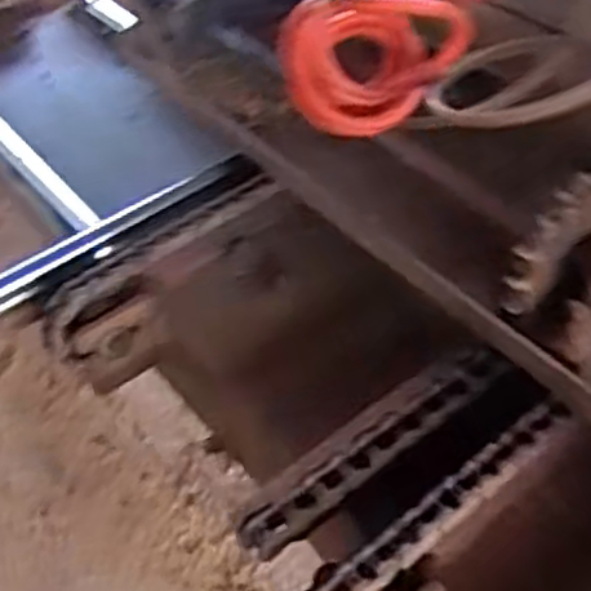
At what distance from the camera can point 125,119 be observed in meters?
1.340

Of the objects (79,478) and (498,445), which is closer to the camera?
(498,445)

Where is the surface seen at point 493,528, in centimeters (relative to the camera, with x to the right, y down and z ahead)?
(14.4, 16.9, 67.7)

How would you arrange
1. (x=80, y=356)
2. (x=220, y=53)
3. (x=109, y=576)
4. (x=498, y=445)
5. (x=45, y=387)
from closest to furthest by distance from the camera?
(x=498, y=445)
(x=80, y=356)
(x=220, y=53)
(x=109, y=576)
(x=45, y=387)

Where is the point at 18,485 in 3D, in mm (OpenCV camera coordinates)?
(-526, 360, 1794)

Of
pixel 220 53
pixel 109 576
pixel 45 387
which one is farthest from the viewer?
pixel 45 387

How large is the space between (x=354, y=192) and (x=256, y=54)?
24.6 centimetres

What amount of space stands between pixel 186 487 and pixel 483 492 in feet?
3.516

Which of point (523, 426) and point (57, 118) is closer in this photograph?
point (523, 426)

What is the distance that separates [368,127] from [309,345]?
0.204m

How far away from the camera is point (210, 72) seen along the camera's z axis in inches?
40.40

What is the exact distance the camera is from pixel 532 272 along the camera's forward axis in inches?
26.56

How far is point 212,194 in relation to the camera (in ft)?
3.001

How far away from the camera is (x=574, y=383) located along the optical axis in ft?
2.082

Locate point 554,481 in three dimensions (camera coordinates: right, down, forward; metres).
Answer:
(0.191, 0.137, 0.682)

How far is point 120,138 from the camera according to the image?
4.501ft

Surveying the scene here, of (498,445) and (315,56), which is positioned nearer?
(498,445)

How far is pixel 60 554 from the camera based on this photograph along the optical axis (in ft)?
5.540

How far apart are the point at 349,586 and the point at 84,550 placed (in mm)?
1175

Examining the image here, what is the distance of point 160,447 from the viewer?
5.616 ft

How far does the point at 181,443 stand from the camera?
1.701 metres

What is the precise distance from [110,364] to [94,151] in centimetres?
65.7

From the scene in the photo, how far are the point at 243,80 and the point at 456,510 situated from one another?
0.543 meters
